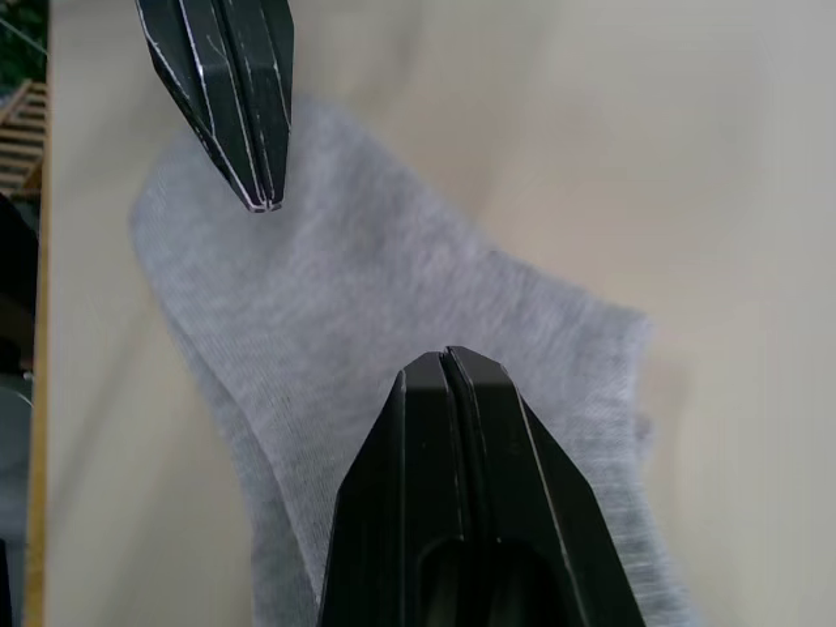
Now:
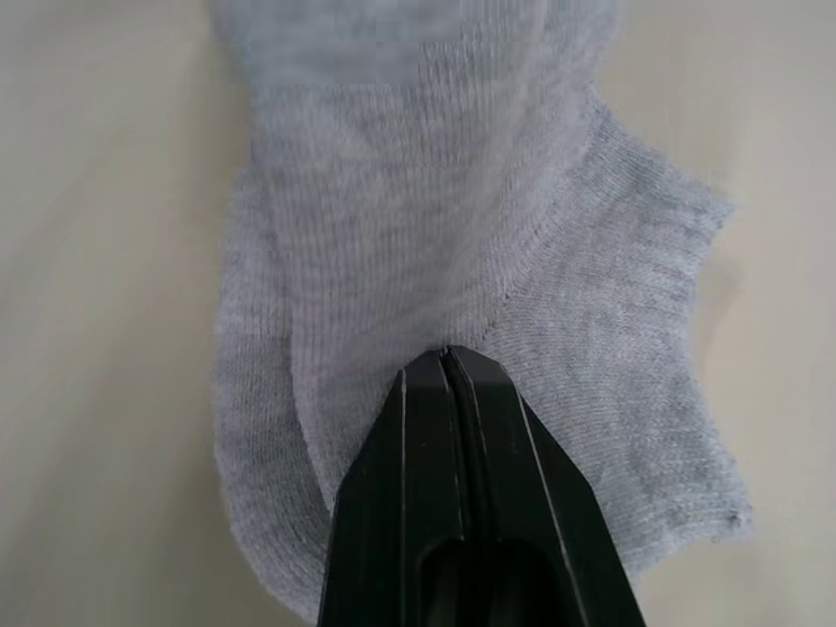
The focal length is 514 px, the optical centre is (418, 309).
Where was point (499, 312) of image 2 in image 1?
hidden
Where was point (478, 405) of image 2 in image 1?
on the gripper
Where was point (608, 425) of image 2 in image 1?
hidden
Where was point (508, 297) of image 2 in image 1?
hidden
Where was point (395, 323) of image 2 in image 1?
hidden
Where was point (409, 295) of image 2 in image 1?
hidden
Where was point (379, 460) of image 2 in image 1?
on the gripper
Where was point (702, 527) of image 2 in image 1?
out of view
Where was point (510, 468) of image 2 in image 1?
on the gripper
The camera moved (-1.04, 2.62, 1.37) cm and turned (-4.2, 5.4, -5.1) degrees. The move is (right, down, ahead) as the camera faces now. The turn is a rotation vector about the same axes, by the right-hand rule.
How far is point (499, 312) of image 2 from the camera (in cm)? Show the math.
Same point in image 1: hidden, so can't triangulate
Depth by eye ≈ 9.7 cm
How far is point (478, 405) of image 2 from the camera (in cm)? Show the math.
Same point in image 1: it moves with the camera, so can't triangulate
Depth by eye ≈ 7.0 cm
